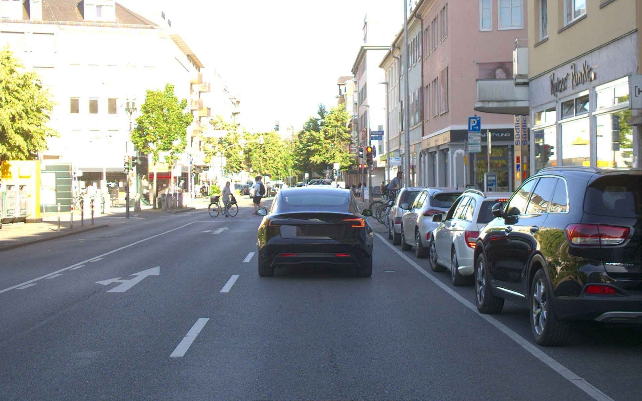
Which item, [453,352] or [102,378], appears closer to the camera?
[102,378]

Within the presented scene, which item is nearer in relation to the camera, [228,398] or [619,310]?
[228,398]

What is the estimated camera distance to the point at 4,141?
1678 inches

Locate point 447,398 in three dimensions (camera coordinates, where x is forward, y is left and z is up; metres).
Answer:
(8.17, -0.92, -1.43)

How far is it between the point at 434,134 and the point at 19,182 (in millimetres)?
27948

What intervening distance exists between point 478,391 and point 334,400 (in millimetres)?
1107

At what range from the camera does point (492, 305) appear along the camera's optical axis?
13.3 m

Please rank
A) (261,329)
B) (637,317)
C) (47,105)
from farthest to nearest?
(47,105)
(261,329)
(637,317)

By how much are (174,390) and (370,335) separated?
11.6 ft

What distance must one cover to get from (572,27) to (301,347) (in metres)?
21.3

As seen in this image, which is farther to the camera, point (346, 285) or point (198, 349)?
point (346, 285)

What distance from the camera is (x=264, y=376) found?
29.8 ft

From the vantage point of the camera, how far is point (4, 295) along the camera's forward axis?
52.6 ft

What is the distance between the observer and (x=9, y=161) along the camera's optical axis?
43409mm

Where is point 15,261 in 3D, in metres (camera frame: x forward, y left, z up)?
(24.70, 6.54, -1.39)

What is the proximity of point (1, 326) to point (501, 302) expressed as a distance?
557 centimetres

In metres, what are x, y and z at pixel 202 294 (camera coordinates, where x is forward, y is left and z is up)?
(15.75, 1.60, -1.34)

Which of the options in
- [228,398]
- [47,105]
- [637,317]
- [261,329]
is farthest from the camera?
[47,105]

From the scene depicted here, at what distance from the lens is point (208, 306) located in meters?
14.1

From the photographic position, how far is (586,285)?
9.73m

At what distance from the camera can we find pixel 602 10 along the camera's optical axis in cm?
2649

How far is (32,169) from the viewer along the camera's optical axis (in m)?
45.0

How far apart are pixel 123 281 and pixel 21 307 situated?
3.51 meters
